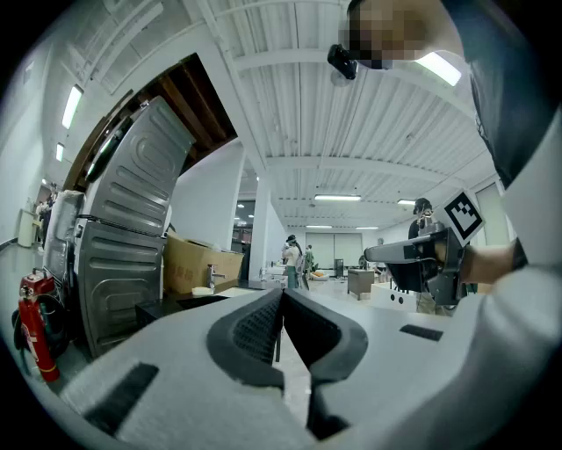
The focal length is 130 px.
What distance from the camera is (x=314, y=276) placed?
212.07 inches

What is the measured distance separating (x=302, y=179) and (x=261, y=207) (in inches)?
52.61

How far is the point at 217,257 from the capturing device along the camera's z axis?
3.031 ft

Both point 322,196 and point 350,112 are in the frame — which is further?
point 322,196

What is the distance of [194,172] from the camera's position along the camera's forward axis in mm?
1868

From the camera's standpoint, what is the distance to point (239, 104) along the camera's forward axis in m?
1.178

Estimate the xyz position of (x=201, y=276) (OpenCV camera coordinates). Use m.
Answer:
(-0.563, 0.378, 0.823)

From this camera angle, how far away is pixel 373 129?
1563mm

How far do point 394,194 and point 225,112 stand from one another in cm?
464.4

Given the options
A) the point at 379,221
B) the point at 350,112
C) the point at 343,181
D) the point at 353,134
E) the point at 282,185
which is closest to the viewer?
the point at 350,112

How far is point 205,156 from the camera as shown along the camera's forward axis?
1.756 m

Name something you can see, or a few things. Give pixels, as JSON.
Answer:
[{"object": "fire extinguisher", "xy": [33, 325]}]

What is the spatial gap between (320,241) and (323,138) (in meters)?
4.198

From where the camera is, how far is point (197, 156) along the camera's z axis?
1.739 m

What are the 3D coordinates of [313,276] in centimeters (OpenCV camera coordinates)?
(143.4, 229.4, 539.3)

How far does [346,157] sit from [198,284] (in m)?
2.947

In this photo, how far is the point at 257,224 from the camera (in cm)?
246.9

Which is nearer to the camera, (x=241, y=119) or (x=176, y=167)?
(x=176, y=167)
